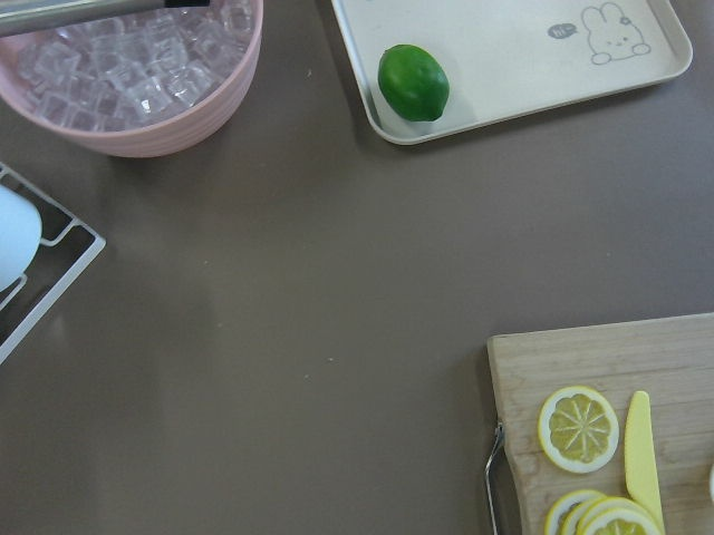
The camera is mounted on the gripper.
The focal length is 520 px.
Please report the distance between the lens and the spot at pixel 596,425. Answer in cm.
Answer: Around 36.5 centimetres.
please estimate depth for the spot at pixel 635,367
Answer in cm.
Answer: Estimated at 38.1 centimetres.
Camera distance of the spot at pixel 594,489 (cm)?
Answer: I'd say 35.7 centimetres.
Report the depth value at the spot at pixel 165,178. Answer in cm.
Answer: Around 43.1 centimetres.
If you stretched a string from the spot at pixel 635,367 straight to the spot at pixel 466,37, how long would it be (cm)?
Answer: Straight line: 32.0 centimetres.
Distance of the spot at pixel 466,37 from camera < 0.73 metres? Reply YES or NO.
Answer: YES
